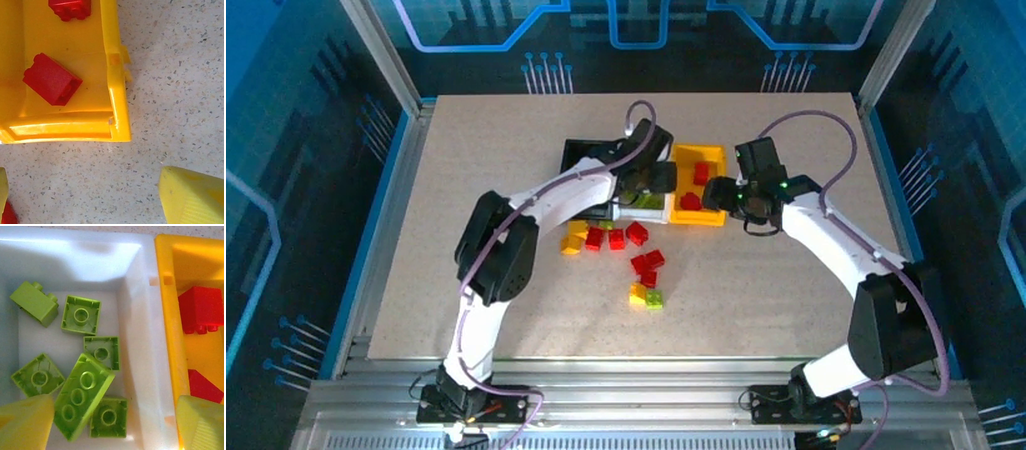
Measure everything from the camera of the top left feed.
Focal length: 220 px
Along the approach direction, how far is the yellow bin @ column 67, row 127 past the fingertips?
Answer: 83 mm
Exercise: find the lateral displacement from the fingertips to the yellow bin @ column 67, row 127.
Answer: left 12 mm
